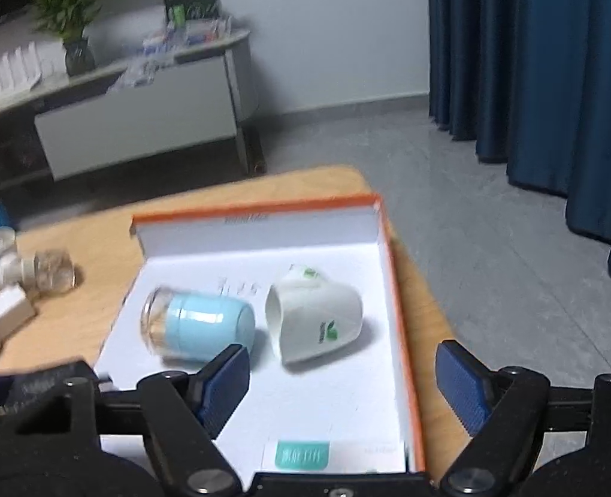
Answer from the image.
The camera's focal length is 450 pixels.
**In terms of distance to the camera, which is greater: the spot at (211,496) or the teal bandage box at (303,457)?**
The farther one is the teal bandage box at (303,457).

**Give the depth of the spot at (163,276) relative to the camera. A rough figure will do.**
That's 36cm.

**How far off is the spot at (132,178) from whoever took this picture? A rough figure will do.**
Somewhere near 148cm.

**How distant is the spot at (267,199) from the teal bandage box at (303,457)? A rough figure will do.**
I'd say 30cm.

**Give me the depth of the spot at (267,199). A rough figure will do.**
Around 46cm.

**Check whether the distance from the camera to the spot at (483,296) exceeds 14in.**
yep

